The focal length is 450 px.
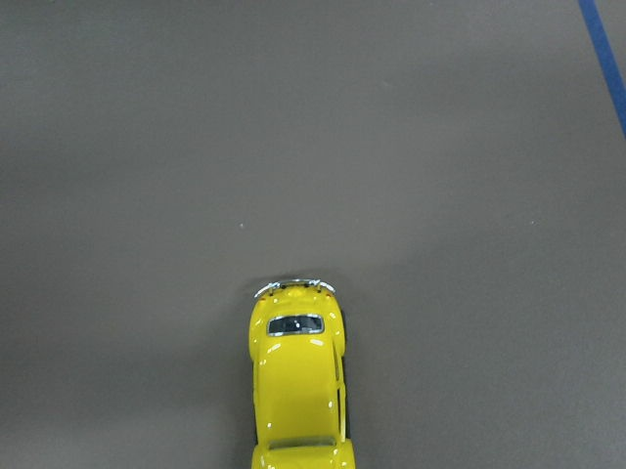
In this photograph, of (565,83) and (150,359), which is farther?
(565,83)

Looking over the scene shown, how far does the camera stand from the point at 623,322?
239 mm

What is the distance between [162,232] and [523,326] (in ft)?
0.662

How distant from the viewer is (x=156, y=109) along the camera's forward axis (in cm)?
27.2

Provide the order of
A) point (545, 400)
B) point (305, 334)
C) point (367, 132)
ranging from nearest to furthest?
point (305, 334) → point (545, 400) → point (367, 132)

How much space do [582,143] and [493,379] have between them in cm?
14.7

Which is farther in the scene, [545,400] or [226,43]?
[226,43]

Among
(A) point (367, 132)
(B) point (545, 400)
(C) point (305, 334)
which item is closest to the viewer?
(C) point (305, 334)

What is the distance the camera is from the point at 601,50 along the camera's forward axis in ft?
0.914

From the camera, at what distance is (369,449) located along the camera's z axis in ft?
0.738

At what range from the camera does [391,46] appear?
28.1 centimetres

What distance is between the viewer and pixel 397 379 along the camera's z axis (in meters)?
0.233

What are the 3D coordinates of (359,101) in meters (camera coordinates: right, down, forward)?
(0.029, -0.080, 0.272)

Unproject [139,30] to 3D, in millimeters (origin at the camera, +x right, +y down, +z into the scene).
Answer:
(-109, -129, 286)

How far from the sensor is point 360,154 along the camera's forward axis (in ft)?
0.864

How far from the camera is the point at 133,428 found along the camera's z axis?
9.03 inches

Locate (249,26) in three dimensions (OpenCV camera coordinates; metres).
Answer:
(-0.039, -0.131, 0.285)

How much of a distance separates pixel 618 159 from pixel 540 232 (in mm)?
66

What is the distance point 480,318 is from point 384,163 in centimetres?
10.0

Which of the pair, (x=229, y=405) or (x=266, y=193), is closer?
(x=229, y=405)

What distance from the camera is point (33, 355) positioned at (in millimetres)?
238

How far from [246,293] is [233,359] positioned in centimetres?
3.5

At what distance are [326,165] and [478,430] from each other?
16.1cm
